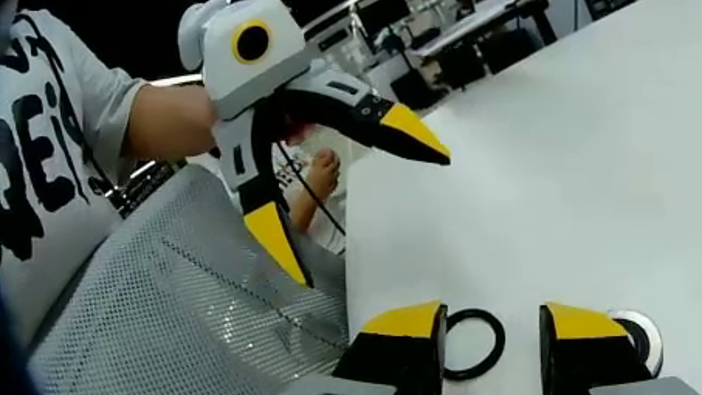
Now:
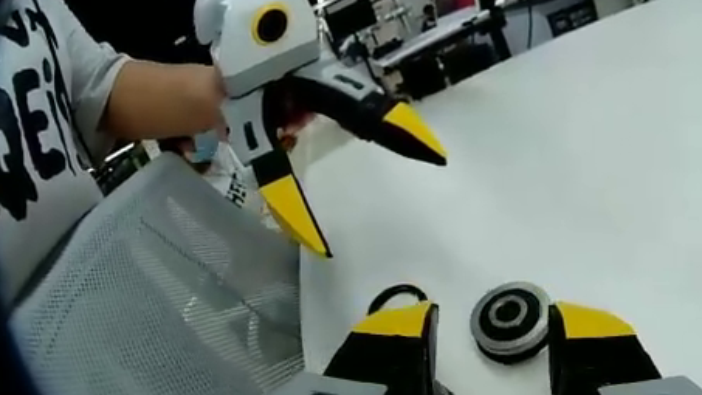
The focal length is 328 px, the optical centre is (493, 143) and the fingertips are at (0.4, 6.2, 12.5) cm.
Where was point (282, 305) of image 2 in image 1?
[323, 314]
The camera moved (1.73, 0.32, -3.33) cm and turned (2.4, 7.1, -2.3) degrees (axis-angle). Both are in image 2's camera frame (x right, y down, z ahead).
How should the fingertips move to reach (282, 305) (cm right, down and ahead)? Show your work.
Same point in image 1: (323, 314)
Lens distortion: too large to triangulate
Depth ≈ 22.6 cm
Right of the camera ≈ -19.1 cm
Down from the camera ≈ 14.8 cm
Offset = (right, down, depth) − fingertips = (-19.1, 14.8, 22.6) − (0.4, 6.2, 12.5) = (-19.5, 8.6, 10.1) cm
Between the fingers? no
